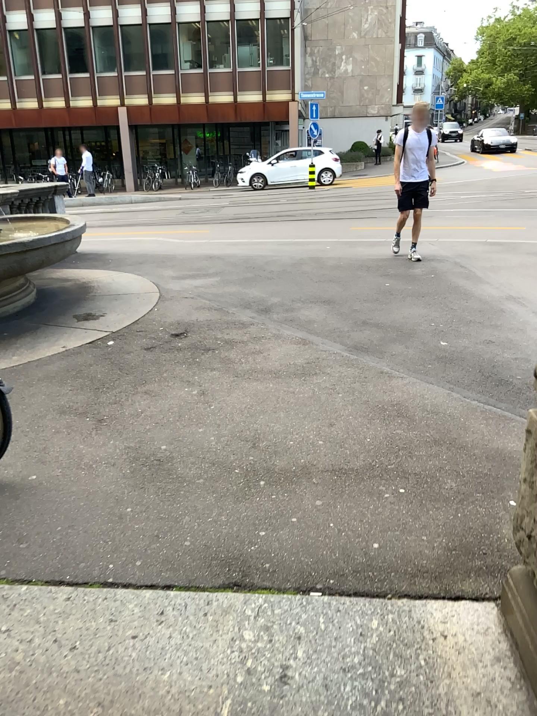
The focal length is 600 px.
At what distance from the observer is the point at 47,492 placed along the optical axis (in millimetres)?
2773

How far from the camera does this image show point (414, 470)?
9.41 feet

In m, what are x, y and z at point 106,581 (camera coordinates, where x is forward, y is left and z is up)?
(2.17, 0.59, -0.84)

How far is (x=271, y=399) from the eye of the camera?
3.75 m

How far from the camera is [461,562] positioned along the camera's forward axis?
2205mm

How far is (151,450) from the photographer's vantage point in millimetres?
3146

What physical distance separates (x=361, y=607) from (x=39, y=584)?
1168 mm

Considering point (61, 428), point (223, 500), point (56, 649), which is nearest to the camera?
point (56, 649)

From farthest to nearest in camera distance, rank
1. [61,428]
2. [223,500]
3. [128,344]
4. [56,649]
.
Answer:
[128,344], [61,428], [223,500], [56,649]

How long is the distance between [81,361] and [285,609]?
3067 mm

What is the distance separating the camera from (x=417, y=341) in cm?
467

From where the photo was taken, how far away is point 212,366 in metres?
4.36

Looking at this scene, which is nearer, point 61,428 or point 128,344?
point 61,428

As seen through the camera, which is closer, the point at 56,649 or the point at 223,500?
the point at 56,649

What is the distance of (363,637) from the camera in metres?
1.88

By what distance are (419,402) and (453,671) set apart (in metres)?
2.02

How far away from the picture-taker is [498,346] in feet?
14.6

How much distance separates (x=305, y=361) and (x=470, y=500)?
1.99 m

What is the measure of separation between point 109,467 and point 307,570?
49.2 inches

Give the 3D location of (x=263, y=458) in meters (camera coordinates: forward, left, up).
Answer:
(3.03, 0.02, -0.55)

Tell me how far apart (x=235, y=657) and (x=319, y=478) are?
1114mm

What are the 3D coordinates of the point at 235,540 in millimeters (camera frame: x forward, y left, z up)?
(2385, 130, -759)
